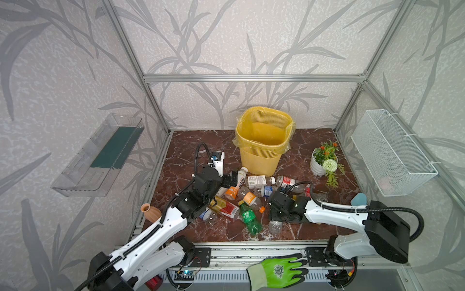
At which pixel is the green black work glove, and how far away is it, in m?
(282, 271), 0.703 m
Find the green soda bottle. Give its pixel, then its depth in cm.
(253, 225), 83.5 cm
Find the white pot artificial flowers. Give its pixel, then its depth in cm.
(324, 159), 90.5 cm
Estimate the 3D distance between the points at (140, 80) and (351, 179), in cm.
126.7
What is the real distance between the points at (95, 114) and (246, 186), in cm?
70.9
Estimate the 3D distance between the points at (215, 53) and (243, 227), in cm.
85.0
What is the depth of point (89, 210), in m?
0.66
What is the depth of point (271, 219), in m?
0.76
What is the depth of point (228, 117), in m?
1.19
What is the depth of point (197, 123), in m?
1.23
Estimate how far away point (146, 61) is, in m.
0.90
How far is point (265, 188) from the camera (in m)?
0.88
